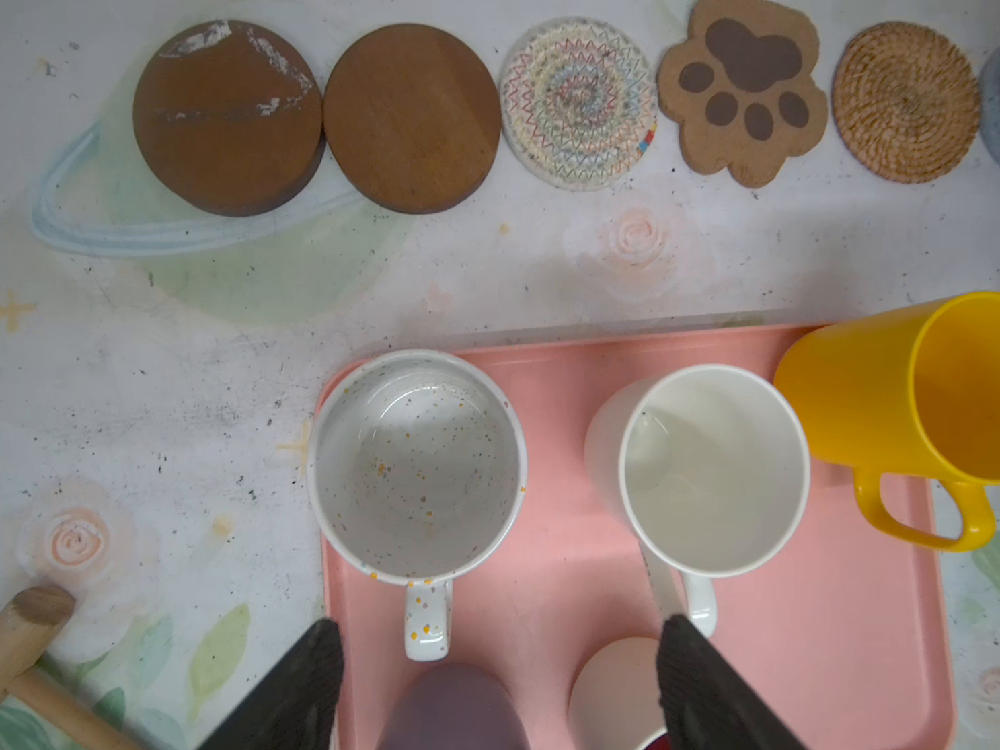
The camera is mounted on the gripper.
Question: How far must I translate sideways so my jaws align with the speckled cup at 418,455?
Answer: That's 47 millimetres left.

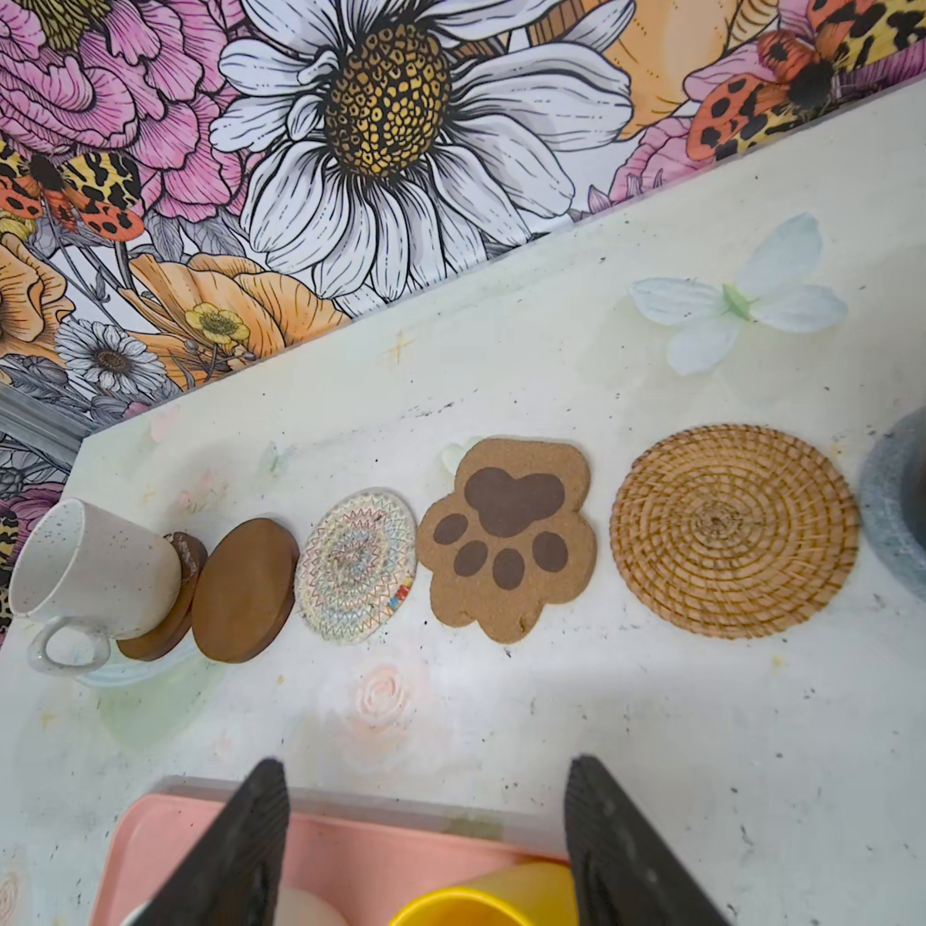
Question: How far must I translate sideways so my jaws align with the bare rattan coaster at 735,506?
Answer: That's 159 millimetres right.

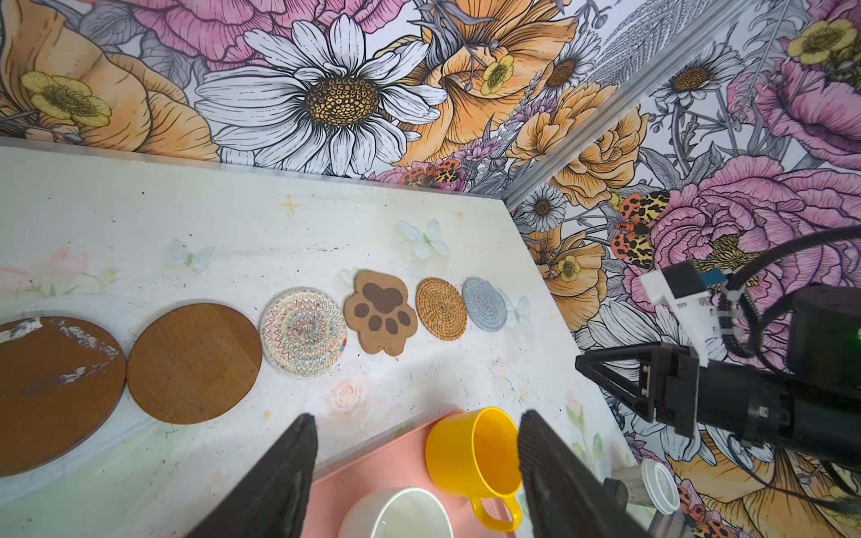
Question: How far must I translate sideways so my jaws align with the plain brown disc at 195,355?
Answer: That's 219 millimetres left.

